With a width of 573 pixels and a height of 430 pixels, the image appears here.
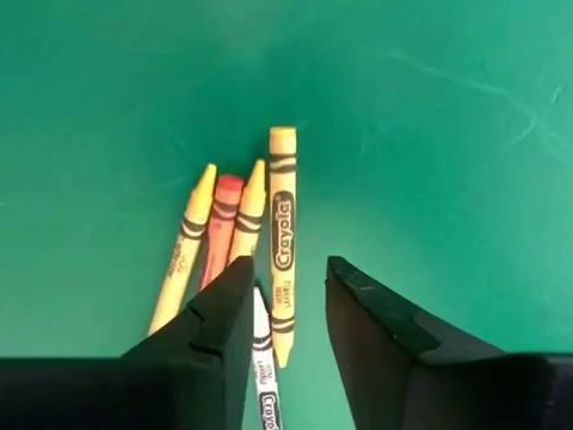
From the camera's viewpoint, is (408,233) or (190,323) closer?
(190,323)

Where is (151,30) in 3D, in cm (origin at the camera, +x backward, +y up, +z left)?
(-11.9, 5.8, 4.3)

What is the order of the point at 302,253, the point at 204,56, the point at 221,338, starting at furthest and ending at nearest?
the point at 302,253, the point at 204,56, the point at 221,338

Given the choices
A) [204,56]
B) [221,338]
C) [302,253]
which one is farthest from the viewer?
[302,253]

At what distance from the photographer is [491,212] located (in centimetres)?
13.8

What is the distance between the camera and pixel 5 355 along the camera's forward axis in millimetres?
158

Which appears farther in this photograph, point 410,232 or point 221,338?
point 410,232

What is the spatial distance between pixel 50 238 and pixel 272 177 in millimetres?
89

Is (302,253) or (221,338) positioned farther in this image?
(302,253)

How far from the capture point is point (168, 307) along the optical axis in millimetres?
142

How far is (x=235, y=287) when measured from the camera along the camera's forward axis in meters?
0.08

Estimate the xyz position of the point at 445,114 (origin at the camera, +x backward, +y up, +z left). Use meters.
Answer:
(-0.127, 0.032, -0.051)

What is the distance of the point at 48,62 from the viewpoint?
122 mm

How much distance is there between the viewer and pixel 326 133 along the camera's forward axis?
0.13 meters

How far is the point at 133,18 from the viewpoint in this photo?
11.7cm

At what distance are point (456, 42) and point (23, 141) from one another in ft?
0.48

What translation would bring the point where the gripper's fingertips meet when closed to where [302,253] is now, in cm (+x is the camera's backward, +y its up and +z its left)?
(-3.3, 0.4, -0.2)

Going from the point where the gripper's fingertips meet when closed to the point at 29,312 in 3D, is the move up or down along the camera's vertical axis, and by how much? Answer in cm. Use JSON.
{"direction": "down", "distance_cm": 2.2}

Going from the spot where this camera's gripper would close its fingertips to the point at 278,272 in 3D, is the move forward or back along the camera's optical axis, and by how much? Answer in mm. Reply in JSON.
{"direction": "forward", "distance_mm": 22}

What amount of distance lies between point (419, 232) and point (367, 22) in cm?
7.2

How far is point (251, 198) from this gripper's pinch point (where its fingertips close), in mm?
32

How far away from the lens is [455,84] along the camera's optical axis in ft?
0.41

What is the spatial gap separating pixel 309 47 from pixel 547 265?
0.11 m

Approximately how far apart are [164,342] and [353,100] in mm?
96

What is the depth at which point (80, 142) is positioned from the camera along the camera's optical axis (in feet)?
0.42

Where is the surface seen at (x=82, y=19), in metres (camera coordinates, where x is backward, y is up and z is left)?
(-0.117, 0.062, 0.064)
